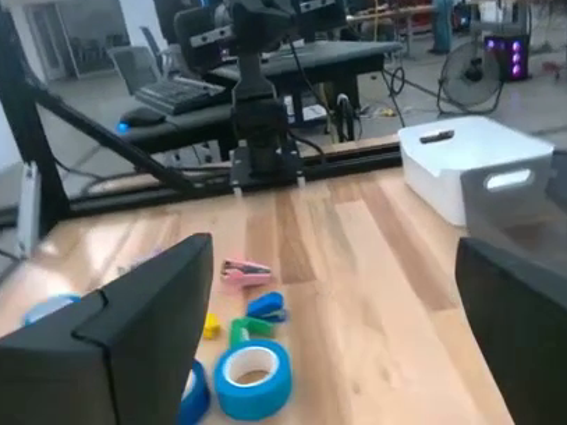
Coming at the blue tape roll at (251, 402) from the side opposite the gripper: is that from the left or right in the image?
Left.
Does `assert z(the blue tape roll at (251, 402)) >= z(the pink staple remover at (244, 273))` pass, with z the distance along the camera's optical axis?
No.
